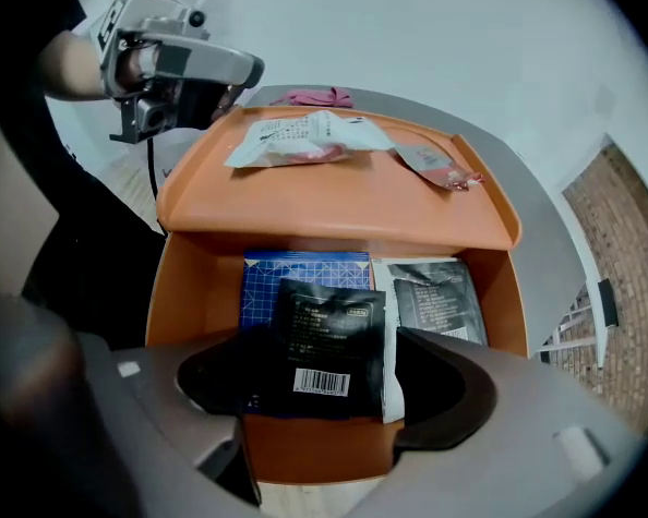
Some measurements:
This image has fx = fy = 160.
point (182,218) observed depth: 0.072 metres.
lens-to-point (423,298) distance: 0.118 metres.
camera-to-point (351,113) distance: 0.124 metres.
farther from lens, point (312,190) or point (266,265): Point (266,265).
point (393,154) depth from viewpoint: 0.104 metres.
